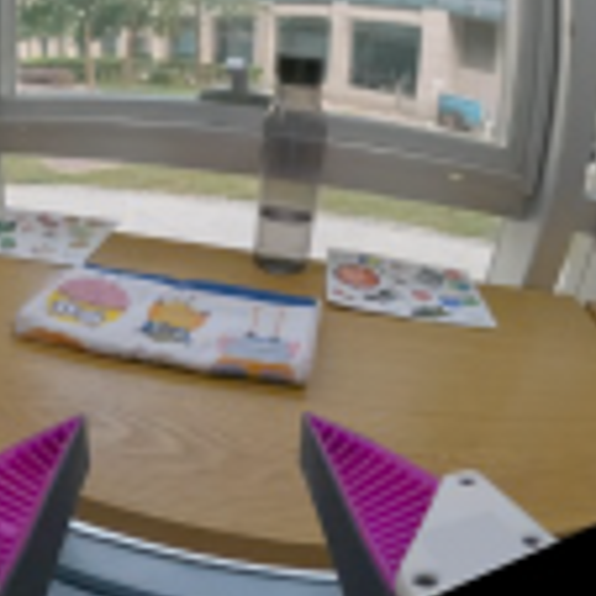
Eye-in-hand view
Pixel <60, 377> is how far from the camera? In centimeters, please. 27.4 cm or so.
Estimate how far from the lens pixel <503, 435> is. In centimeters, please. Looks like 29.1 cm.
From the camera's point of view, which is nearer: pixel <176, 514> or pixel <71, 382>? Looks like pixel <176, 514>.
